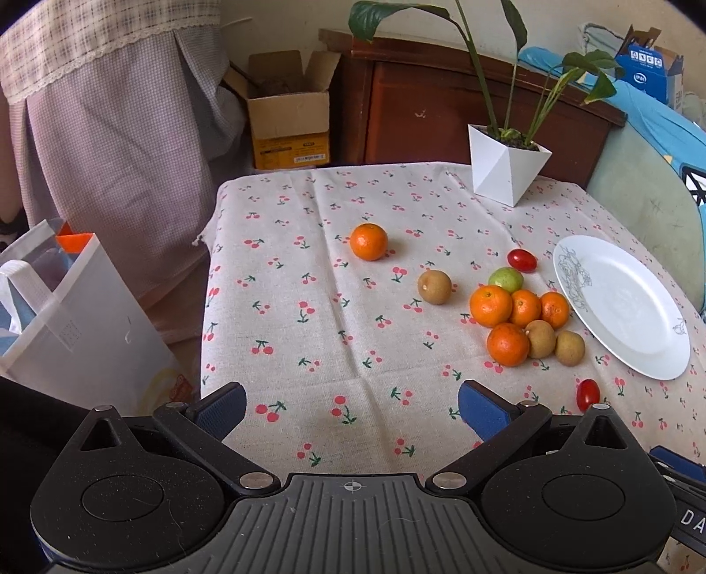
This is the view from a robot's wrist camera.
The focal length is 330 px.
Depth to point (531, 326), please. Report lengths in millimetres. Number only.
220

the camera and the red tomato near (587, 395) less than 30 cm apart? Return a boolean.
true

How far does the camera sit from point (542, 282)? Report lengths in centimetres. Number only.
28.2

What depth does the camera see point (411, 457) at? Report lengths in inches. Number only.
6.7

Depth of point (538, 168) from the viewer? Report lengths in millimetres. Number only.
345

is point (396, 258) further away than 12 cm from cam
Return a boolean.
true

